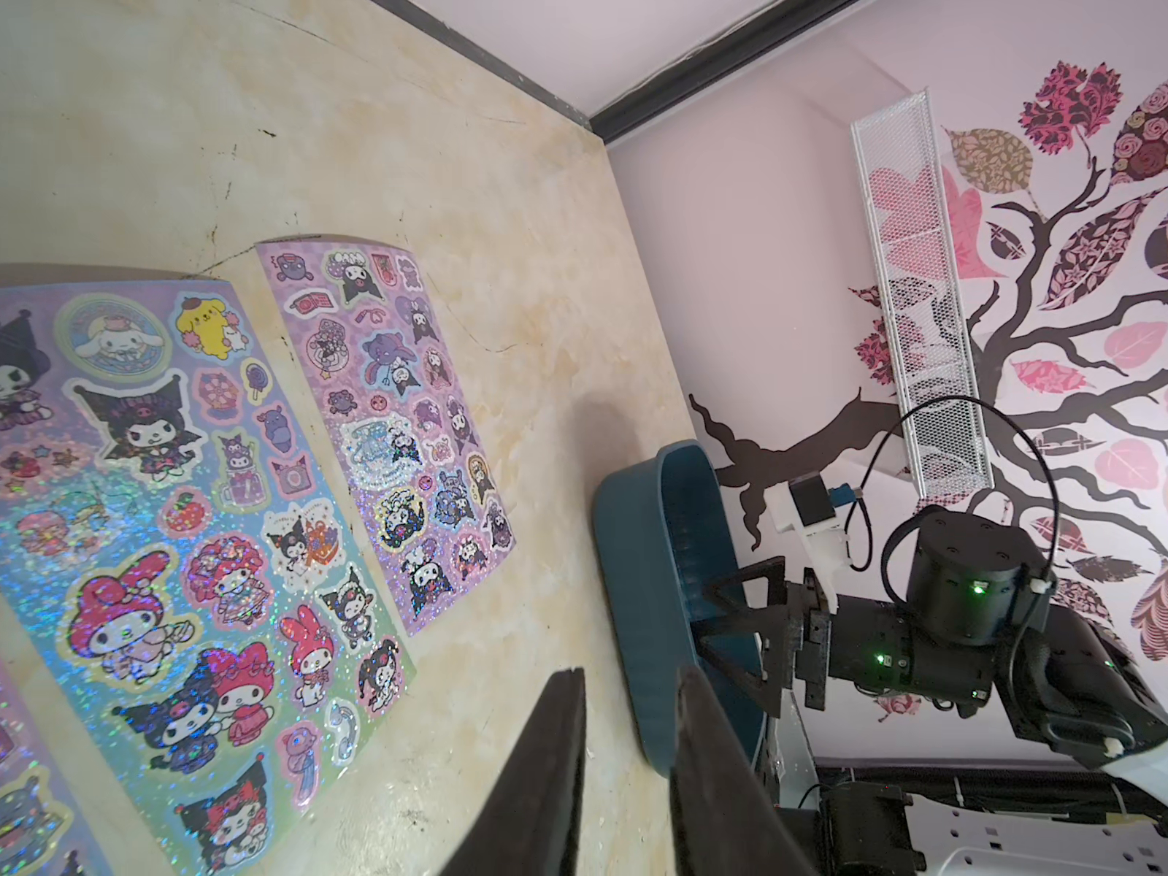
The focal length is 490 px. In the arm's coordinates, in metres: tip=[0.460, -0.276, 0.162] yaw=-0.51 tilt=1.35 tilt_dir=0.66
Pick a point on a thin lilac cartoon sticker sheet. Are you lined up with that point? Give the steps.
Thin lilac cartoon sticker sheet: at (116, 458)
Where the gripper would land if lowered straight down: (226, 742)
Offset right in the picture ≈ -0.061 m
Offset up in the picture ≈ 0.061 m
Picture right, in the arm's axes = (cos(yaw), sin(yaw)) = (cos(-0.51), sin(-0.51)) = (0.873, -0.488)
Picture up, in the arm's axes = (-sin(yaw), cos(yaw)) = (0.488, 0.873)
Move = offset right · picture right + offset up · picture up = -0.061 · (0.873, -0.488) + 0.061 · (0.488, 0.873) = (-0.023, 0.083) m
Target = tip + move = (0.460, -0.276) + (-0.023, 0.083) = (0.437, -0.193) m
Length of the move = √((-0.023)² + 0.083²) = 0.086 m
Lined up (within 0.02 m)? 0.086 ≥ 0.02, so no
